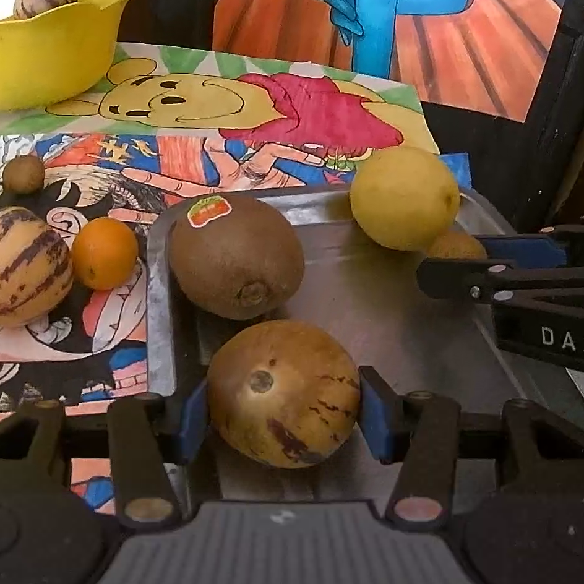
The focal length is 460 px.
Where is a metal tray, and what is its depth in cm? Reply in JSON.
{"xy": [360, 292], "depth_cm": 22.1}
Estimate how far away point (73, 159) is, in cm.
28.6
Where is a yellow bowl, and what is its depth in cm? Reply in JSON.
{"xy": [2, 65], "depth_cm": 29.8}
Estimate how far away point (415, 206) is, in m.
0.214
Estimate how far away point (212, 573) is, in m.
0.045
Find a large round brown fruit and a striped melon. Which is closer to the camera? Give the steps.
Large round brown fruit: at (281, 383), depth ≈ 12.8 cm
Striped melon: at (17, 261), depth ≈ 15.9 cm
Comparison: 12.8 < 15.9
Answer: large round brown fruit
